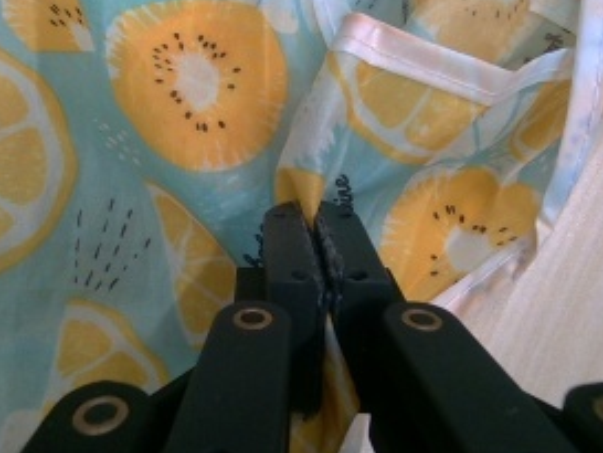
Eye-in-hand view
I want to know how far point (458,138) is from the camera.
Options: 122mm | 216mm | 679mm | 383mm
122mm
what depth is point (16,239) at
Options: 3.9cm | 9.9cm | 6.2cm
9.9cm
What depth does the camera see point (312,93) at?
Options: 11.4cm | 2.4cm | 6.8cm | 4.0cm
11.4cm
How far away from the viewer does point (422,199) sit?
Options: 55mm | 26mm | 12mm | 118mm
118mm
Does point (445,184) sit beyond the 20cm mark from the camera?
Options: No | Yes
No
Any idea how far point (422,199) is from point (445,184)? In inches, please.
0.3in
